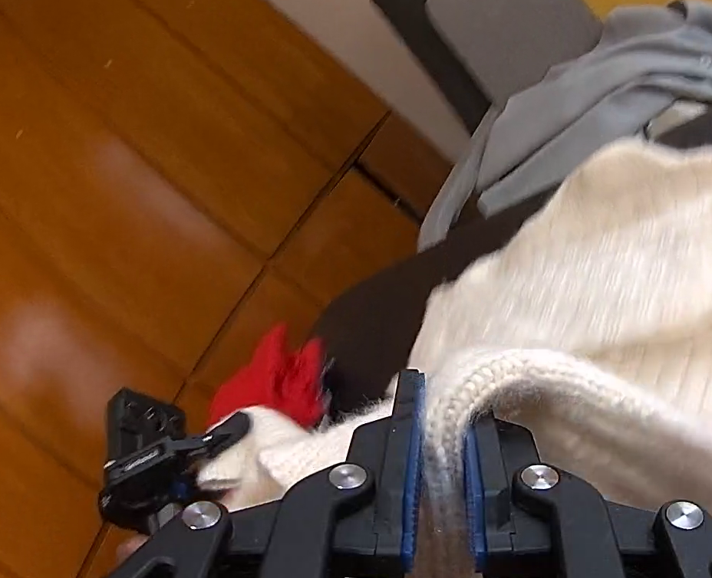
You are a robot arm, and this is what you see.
**Tell me the distance between the camera and the spot at column 709, row 323. (Unit: centimetres)**
20.4 cm from the camera.

**Which one is deeper in the image, the spot at column 347, row 119 or the spot at column 391, row 553?**
I think the spot at column 347, row 119.

**I'd like to know which is nearer the camera: the spot at column 654, row 305 or the spot at column 81, row 85.**
The spot at column 654, row 305, by the look of it.

